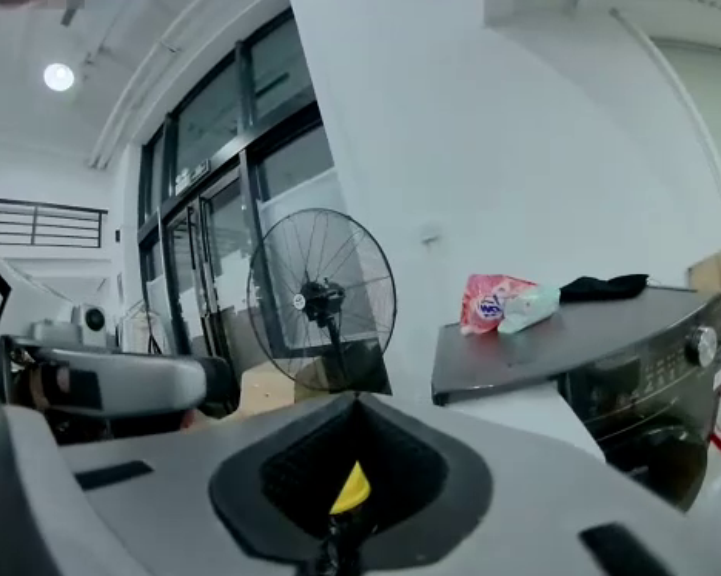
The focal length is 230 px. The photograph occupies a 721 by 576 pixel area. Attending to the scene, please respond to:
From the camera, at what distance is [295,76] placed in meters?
1.77

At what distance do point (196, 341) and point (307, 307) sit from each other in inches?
82.30

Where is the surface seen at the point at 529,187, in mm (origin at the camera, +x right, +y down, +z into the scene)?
(789, -465, 897)

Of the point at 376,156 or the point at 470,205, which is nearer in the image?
the point at 470,205

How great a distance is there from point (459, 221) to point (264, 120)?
1.87 m

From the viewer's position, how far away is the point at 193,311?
7.199 ft

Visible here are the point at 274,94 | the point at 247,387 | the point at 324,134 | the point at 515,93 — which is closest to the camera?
the point at 515,93

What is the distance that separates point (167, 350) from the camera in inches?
88.61

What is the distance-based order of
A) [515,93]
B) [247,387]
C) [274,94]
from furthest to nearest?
[274,94]
[247,387]
[515,93]

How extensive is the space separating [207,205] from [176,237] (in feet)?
2.23

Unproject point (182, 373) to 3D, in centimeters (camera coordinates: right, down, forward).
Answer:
(-8.8, 4.3, 9.5)

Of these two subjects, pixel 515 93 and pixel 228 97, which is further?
pixel 228 97

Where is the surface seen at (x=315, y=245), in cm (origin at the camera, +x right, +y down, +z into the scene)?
(-24.2, -22.6, 121.0)

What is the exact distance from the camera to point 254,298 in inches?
70.27

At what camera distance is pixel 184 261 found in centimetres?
222.5

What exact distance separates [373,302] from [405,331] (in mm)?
220

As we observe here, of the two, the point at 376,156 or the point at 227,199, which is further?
the point at 227,199

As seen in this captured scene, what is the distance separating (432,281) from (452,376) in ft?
2.50

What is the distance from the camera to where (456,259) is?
41.23 inches

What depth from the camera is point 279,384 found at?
1.25 metres

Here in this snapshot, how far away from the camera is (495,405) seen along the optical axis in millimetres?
304

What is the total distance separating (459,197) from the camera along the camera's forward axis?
3.339 feet

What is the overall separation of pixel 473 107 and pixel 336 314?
1.26 metres
